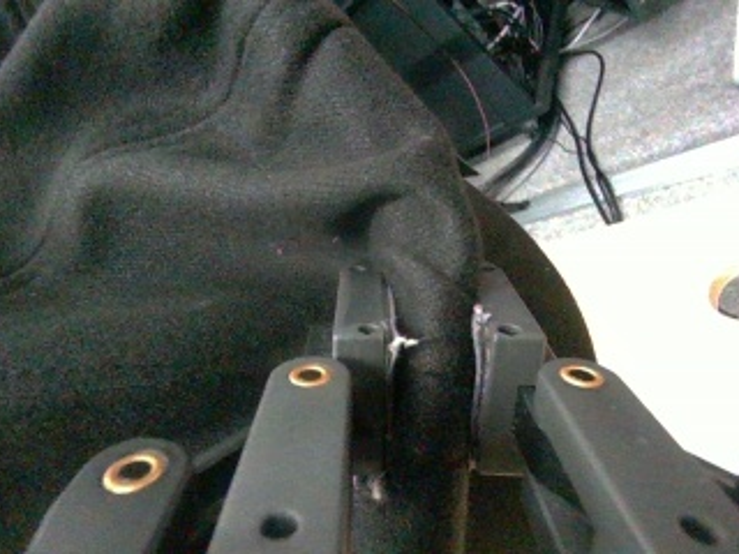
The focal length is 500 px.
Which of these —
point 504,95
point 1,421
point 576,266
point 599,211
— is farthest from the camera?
point 504,95

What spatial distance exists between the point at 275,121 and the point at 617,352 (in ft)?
1.19

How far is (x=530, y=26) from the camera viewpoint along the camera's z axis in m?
1.78

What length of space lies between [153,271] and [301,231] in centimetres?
5.3

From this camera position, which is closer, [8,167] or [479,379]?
[479,379]

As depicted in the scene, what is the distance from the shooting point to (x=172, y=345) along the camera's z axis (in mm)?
119

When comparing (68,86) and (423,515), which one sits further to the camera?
(68,86)

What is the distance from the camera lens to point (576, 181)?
1.49 metres

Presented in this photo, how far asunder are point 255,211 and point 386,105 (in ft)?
0.14

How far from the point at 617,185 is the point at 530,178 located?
35.1 cm

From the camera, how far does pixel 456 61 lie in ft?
5.36

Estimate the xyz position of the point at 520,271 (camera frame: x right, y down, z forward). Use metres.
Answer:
(0.042, -0.002, 0.141)

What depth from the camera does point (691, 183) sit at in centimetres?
117.2

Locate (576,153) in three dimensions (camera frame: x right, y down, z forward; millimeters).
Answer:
(637, -381, 1547)

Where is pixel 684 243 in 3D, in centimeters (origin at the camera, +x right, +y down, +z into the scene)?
(25.2, -2.7, 40.0)

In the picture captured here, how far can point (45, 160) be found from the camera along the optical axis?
0.17 meters

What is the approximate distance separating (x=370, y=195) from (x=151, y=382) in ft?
0.22

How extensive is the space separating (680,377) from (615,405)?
34.6 cm

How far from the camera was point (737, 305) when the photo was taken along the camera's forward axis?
346 millimetres

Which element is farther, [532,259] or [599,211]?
[599,211]

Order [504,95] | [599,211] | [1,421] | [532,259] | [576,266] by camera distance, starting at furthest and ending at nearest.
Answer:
[504,95]
[599,211]
[576,266]
[532,259]
[1,421]

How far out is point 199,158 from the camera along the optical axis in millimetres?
141

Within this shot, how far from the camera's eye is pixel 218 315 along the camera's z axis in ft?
0.41
